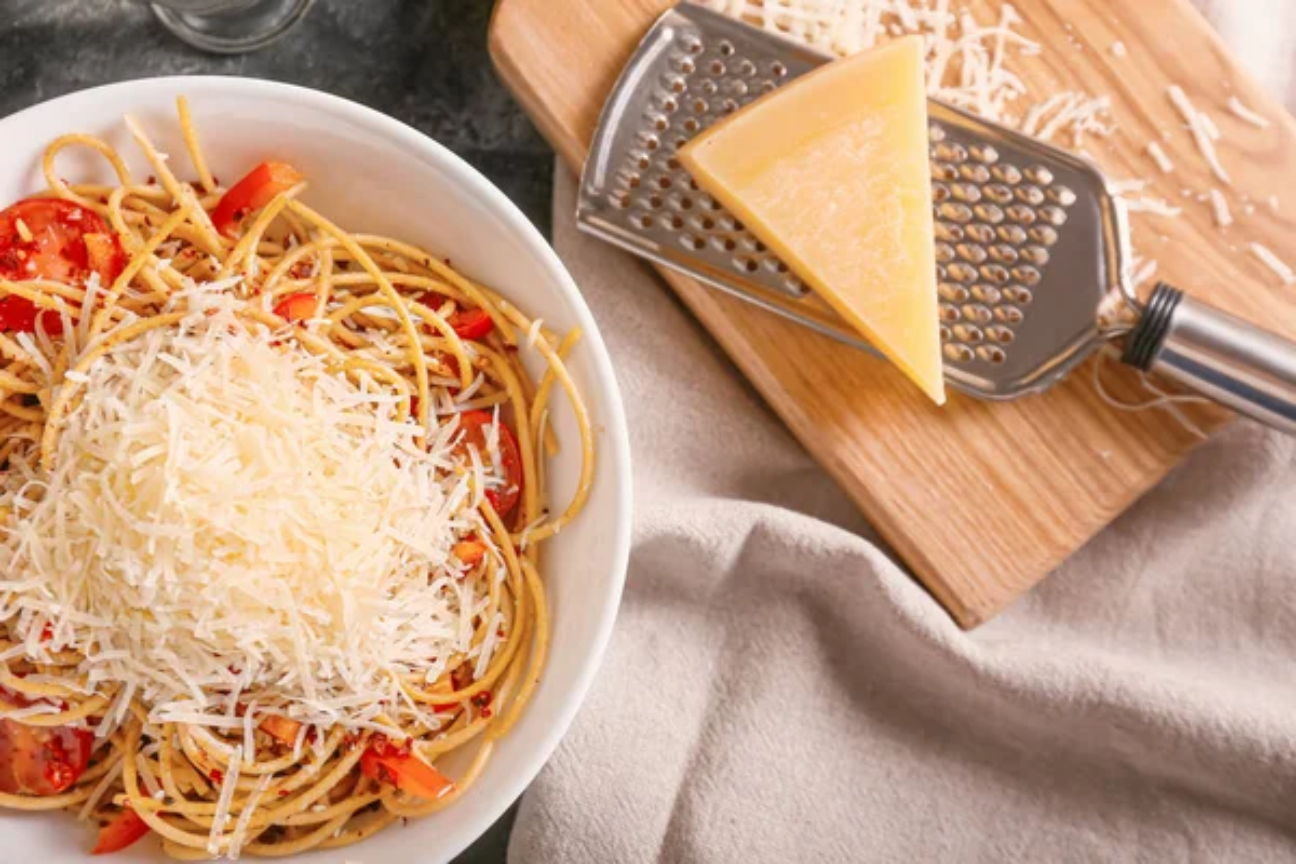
Query: How far is the cheese wedge from where the picture was taken?
Result: Approximately 20.9 inches
Query: What distance separates the cheese wedge at [843, 193] from the tomato piece at [506, 456]?
Result: Approximately 4.9 inches
Query: Give me the direct distance from the point at [683, 76] to the point at [791, 733].
Result: Approximately 7.8 inches
Query: Please determine whether the point at [791, 733] is closer to the camera than the point at [424, 655].
Result: No
Query: What's the distance to the tomato piece at [506, 456] from the camera position?
Result: Approximately 19.7 inches
